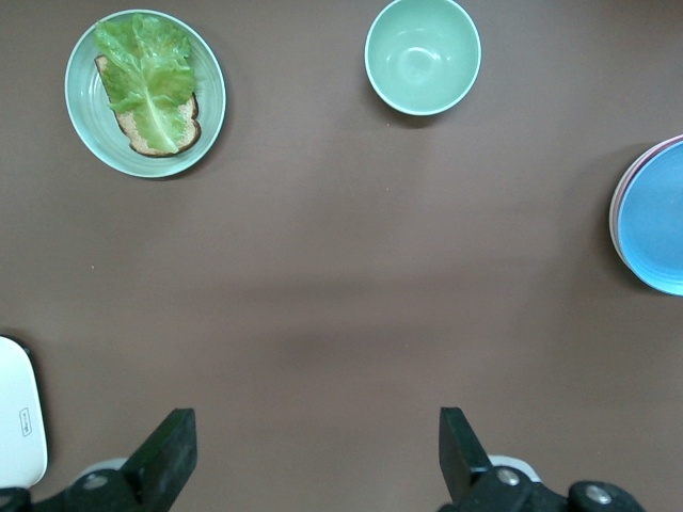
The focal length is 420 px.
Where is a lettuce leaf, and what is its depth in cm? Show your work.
Pixel: (147, 77)
Edge pixels: (107, 92), (193, 76)
Apparent span = √((193 − 107)² + (92 − 76)²) = 87 px
Real span ≈ 11.2 cm
Depth = focal length × real span / apparent span = 420 × 11.2 / 87 = 54.1 cm
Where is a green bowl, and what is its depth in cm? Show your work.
Pixel: (423, 45)
Edge pixels: (365, 57), (480, 57)
Apparent span = 480 − 365 = 115 px
Real span ≈ 13.3 cm
Depth = focal length × real span / apparent span = 420 × 13.3 / 115 = 48.6 cm
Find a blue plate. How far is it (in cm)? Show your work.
Pixel: (651, 212)
Edge pixels: (649, 161), (649, 285)
Apparent span = 285 − 161 = 124 px
Real span ≈ 16.3 cm
Depth = focal length × real span / apparent span = 420 × 16.3 / 124 = 55.2 cm
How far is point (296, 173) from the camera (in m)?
0.547
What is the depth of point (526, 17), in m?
0.517
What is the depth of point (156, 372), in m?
0.591
